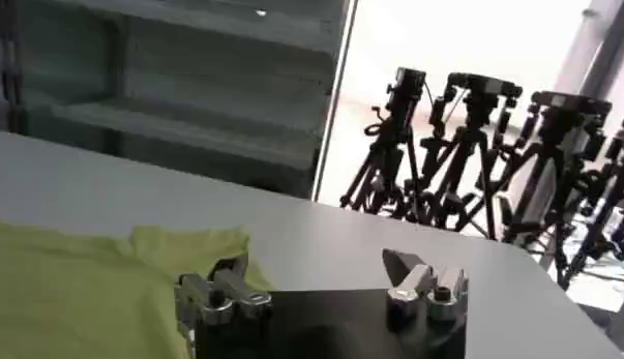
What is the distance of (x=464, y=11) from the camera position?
142.8 centimetres

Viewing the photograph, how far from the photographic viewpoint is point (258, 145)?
1.13m

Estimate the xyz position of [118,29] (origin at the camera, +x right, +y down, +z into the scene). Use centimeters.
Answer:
(-77.4, -59.9, 137.1)

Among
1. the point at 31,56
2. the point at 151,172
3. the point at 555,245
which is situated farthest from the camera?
the point at 555,245

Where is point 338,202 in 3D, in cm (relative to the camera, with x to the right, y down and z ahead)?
(12.3, 10.5, 157.4)

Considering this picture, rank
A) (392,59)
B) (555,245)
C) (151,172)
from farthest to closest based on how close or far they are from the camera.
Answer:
1. (392,59)
2. (555,245)
3. (151,172)

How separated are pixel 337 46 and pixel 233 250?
76.5 centimetres

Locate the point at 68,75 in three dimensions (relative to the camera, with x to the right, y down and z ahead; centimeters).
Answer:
(-85.7, -36.8, 120.2)

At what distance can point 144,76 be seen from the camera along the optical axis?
1.44m

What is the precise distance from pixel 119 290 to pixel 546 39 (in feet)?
5.76

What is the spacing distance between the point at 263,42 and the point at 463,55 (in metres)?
0.85

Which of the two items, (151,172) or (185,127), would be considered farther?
(185,127)

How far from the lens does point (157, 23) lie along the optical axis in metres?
1.37

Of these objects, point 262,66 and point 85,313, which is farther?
point 262,66

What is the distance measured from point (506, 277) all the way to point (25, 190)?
704 mm

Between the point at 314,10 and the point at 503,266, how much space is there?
1.15 m

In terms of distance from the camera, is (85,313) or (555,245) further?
(555,245)

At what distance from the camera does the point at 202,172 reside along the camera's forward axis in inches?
58.25

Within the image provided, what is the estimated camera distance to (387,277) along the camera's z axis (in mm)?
442

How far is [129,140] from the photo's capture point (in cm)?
149.2

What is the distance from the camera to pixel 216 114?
1.41m

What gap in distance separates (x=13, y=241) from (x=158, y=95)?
1.20 metres

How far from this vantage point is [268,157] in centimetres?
110.5
